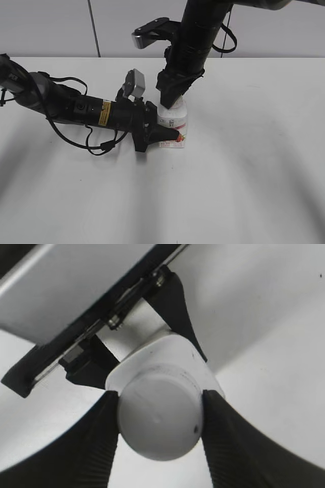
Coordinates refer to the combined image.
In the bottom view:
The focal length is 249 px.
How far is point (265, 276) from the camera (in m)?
0.206
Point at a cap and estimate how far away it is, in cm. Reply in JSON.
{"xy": [158, 419], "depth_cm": 10.2}
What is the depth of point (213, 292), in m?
0.212
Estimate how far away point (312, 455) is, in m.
0.225
